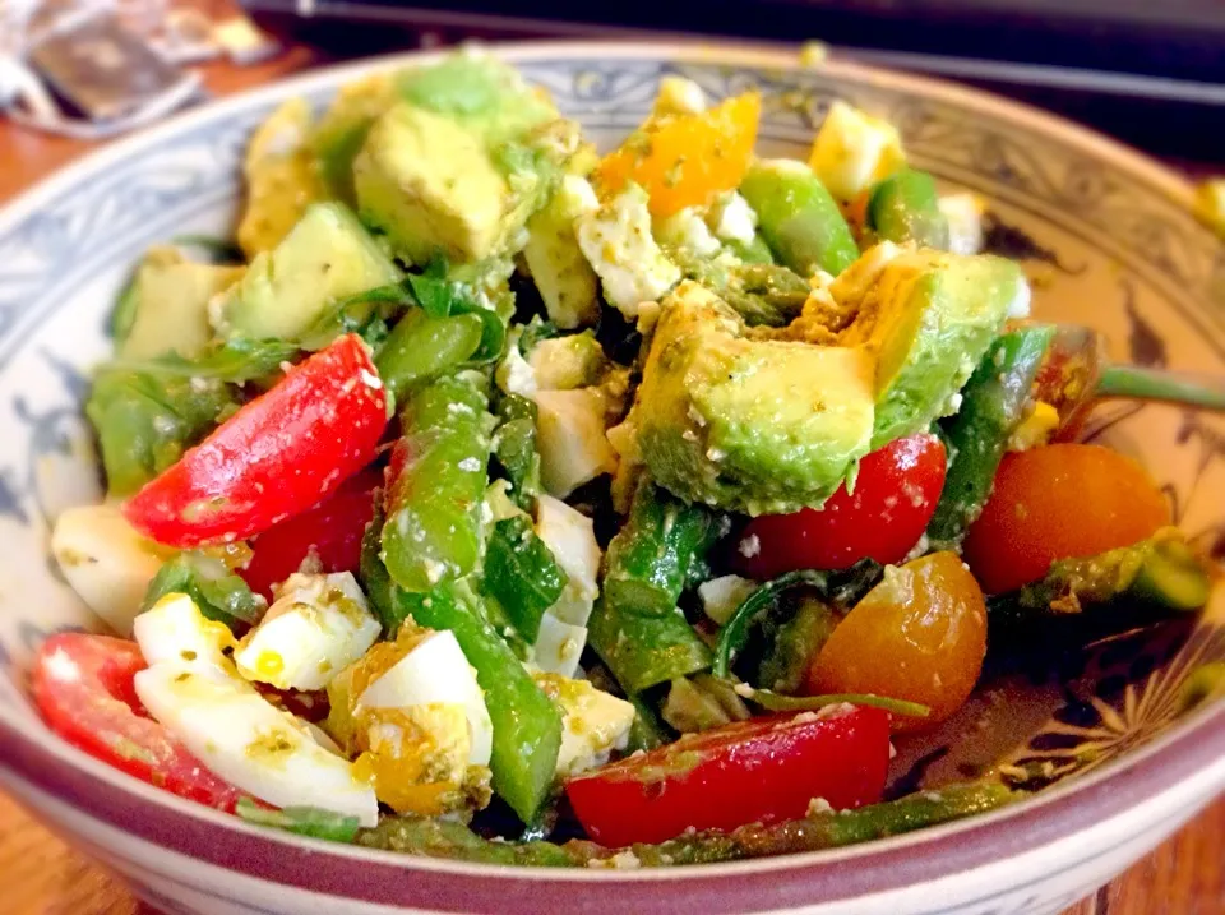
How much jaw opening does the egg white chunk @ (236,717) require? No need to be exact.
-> 0.01 m.
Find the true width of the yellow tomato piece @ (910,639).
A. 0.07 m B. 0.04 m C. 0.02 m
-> C. 0.02 m
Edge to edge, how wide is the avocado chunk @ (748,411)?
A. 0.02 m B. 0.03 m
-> B. 0.03 m
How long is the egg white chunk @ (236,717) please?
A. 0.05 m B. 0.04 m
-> B. 0.04 m
